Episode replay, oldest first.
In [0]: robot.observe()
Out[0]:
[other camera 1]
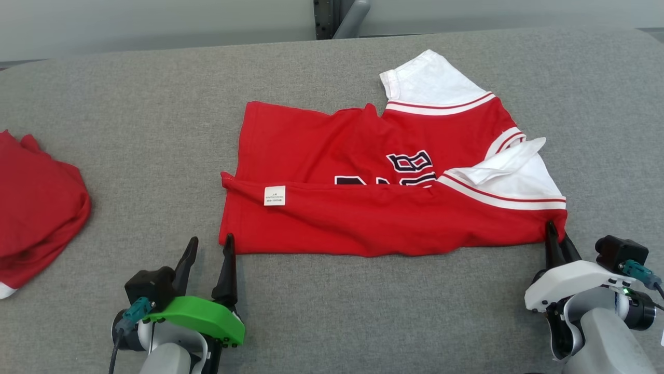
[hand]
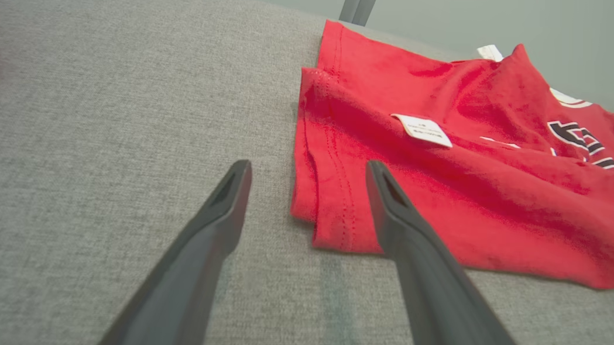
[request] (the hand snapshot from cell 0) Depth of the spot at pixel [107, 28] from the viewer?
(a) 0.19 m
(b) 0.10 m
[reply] a
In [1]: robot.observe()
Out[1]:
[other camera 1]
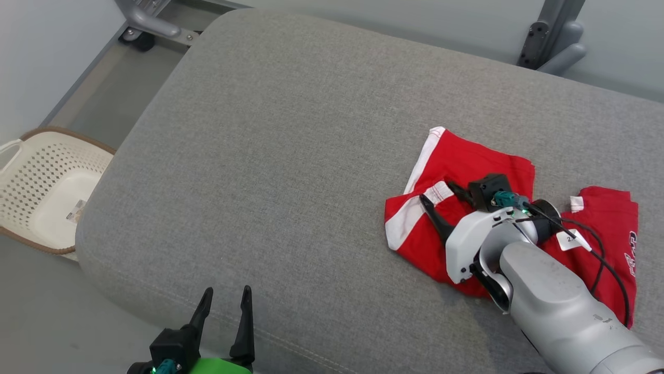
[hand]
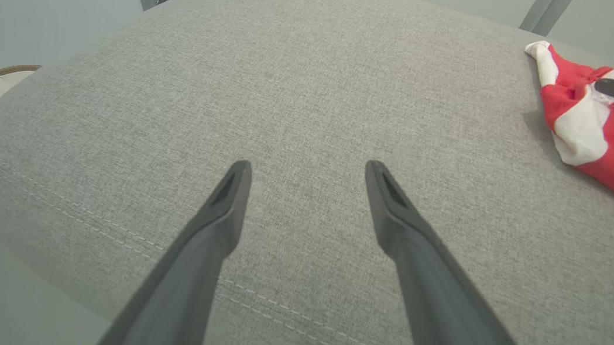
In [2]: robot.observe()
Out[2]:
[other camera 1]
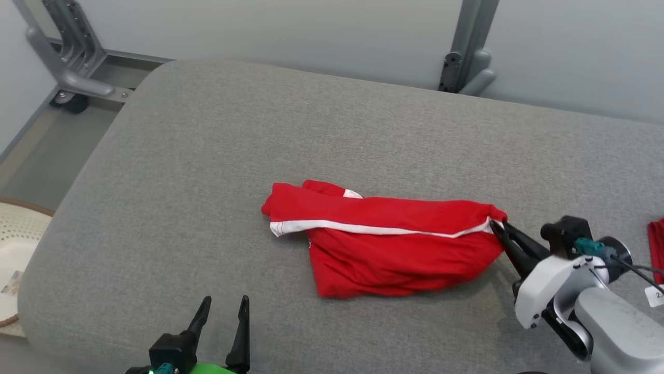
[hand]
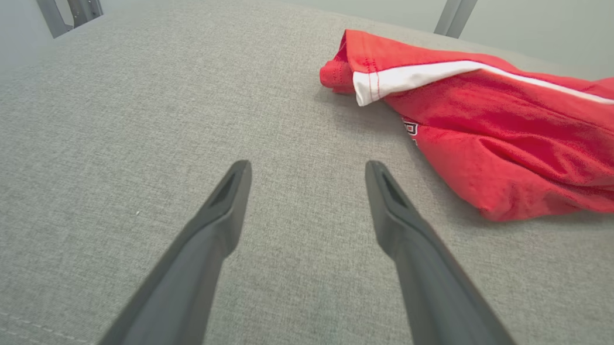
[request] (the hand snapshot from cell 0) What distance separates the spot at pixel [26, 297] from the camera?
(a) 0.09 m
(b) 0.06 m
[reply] a
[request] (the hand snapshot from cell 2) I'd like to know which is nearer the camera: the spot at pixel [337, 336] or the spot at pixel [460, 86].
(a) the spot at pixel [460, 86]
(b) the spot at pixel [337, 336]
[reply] b
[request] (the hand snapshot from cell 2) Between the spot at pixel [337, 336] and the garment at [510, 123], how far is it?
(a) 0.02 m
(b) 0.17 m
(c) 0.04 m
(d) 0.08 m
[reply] b
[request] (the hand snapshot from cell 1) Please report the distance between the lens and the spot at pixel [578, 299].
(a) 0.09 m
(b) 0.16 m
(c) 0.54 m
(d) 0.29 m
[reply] b
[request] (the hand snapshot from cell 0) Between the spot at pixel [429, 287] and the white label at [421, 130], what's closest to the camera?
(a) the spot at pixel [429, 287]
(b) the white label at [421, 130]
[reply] a
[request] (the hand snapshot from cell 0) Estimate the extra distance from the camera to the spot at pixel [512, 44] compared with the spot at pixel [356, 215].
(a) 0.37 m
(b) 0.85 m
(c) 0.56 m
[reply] c
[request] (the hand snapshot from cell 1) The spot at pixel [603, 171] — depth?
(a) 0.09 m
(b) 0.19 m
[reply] b
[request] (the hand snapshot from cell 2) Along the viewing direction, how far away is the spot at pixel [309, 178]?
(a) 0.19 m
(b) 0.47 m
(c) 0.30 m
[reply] a
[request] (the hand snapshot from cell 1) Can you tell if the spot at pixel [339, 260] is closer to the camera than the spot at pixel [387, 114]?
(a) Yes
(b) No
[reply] a
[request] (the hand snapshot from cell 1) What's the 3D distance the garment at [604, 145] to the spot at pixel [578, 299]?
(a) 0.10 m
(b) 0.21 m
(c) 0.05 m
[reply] a
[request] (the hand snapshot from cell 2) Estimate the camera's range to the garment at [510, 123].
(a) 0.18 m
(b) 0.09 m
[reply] a
